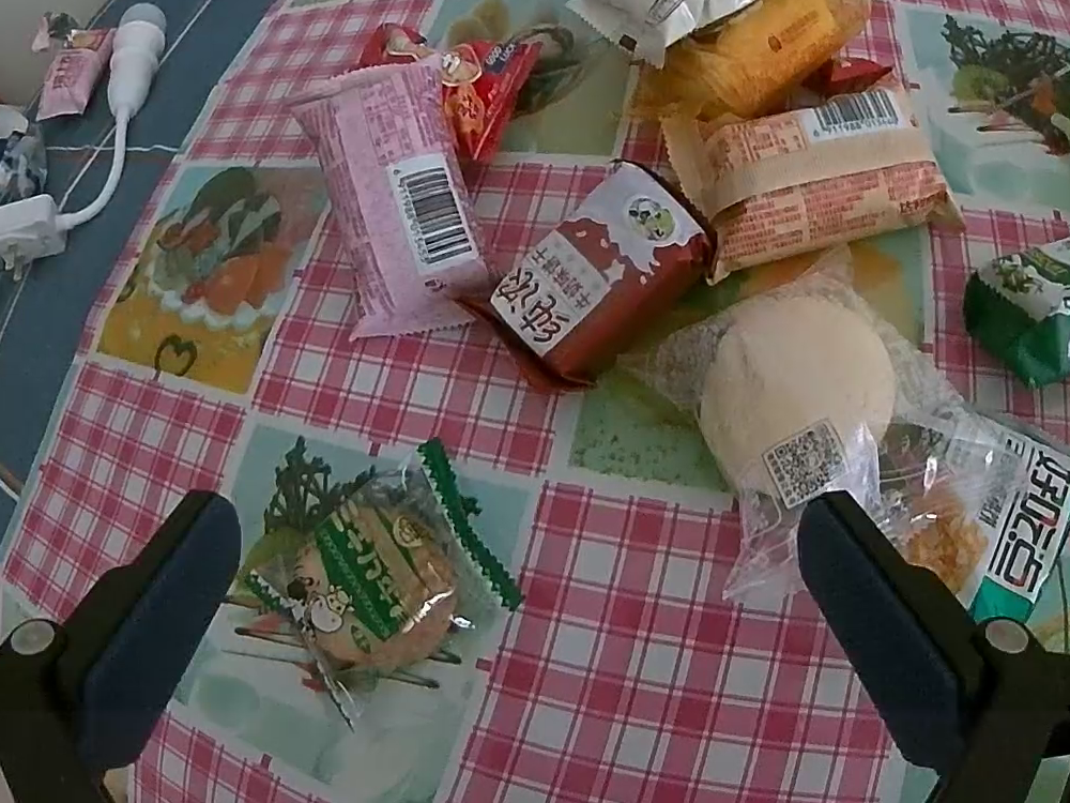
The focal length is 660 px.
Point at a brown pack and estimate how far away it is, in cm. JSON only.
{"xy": [592, 274], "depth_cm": 20.1}
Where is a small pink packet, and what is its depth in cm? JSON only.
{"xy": [71, 71], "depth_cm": 40.0}
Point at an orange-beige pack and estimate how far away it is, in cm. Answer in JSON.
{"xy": [814, 188], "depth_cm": 20.0}
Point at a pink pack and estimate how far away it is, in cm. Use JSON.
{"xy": [399, 205], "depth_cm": 22.2}
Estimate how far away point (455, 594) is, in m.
0.181
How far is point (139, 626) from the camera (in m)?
0.067
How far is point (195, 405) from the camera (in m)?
0.255
